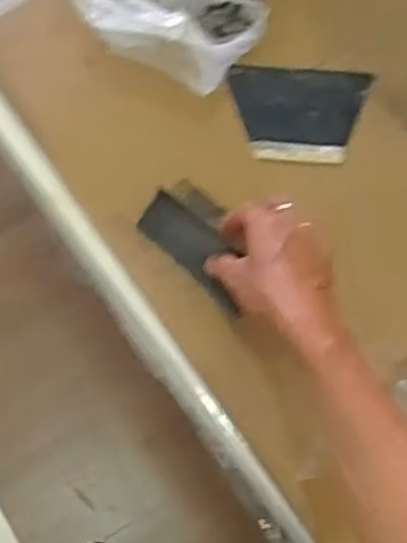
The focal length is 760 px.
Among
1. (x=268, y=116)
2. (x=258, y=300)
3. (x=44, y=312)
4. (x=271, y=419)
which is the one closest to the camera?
(x=258, y=300)

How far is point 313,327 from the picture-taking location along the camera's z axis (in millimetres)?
517

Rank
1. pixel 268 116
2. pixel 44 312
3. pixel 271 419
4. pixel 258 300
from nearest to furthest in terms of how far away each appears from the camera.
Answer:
1. pixel 258 300
2. pixel 271 419
3. pixel 268 116
4. pixel 44 312

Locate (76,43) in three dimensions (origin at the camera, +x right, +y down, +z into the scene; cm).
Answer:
(-12.4, -22.0, 73.8)

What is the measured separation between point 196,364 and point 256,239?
0.127 m

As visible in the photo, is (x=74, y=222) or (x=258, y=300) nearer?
(x=258, y=300)

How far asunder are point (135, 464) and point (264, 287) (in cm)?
89.6

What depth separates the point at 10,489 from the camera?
1333 mm

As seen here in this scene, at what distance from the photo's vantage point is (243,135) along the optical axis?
730 mm

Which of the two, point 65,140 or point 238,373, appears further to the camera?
point 65,140

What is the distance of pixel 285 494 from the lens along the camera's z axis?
0.621 meters

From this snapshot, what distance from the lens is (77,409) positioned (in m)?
1.365

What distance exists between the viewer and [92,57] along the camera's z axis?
0.743m

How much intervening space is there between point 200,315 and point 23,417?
2.611ft

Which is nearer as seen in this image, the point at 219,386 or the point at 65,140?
the point at 219,386

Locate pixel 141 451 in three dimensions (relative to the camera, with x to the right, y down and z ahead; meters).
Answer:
(-0.114, 0.332, 1.368)

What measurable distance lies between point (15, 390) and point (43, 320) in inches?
5.43

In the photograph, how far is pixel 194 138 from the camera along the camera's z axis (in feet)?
2.488

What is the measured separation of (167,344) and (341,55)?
1.152ft

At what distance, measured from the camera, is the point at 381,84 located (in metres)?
0.767

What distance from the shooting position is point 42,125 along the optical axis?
788 mm

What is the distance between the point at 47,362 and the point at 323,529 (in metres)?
0.838

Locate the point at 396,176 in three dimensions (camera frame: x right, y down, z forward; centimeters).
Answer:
(16.8, -8.3, 70.9)
